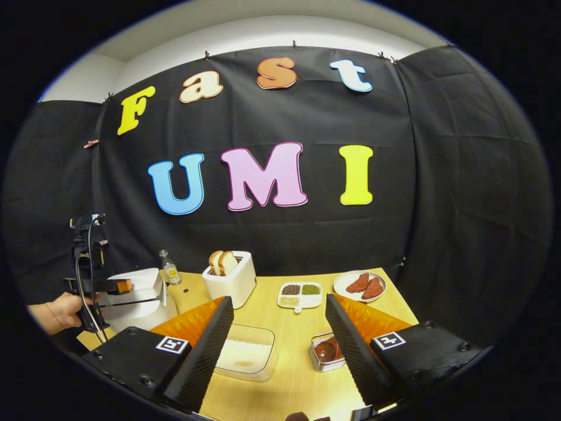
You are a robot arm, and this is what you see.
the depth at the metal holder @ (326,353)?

Depth: 29.1 centimetres.

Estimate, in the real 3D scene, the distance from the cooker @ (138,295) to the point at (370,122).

It's about 115.7 centimetres.

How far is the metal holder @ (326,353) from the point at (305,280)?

Around 42.5 centimetres.

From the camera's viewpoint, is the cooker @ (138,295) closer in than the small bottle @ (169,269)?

Yes.

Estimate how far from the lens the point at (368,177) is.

About 78.2 centimetres.

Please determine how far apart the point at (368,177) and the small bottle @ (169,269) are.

Just about 101.3 centimetres.

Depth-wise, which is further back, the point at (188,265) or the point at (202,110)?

The point at (188,265) is the farther one.

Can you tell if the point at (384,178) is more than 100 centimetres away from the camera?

No.

